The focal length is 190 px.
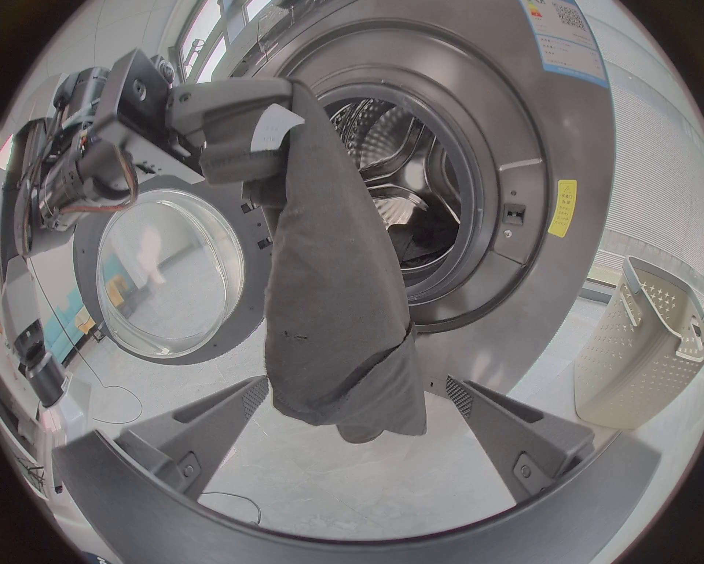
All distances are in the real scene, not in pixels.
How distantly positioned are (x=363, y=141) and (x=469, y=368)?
0.610 meters

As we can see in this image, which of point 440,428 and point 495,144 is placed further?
point 440,428

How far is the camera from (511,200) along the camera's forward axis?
0.143 m

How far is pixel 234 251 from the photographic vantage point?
0.327 m

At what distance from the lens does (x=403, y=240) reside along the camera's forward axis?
394 millimetres

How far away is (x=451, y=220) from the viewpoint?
444mm

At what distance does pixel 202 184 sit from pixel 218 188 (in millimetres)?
30

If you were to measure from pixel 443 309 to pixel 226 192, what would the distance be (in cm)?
41.1

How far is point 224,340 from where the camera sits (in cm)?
37.1

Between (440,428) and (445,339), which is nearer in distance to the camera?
(445,339)

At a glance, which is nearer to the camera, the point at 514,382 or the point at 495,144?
the point at 495,144

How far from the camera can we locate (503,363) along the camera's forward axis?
0.246 metres

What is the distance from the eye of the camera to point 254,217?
0.327 meters

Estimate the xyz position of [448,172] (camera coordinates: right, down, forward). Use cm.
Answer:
(22.5, -25.6, 38.2)

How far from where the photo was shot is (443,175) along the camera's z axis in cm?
39.0

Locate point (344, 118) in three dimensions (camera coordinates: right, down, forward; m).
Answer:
(-0.023, -0.453, 0.430)

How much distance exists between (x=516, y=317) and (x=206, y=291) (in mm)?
481

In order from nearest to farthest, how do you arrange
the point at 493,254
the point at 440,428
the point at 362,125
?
the point at 493,254, the point at 440,428, the point at 362,125

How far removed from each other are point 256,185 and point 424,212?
45.7 cm

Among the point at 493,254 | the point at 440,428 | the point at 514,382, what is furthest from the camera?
the point at 440,428

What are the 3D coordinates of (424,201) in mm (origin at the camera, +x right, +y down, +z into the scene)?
(187, -207, 453)

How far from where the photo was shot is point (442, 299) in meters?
0.260

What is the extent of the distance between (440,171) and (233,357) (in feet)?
3.094
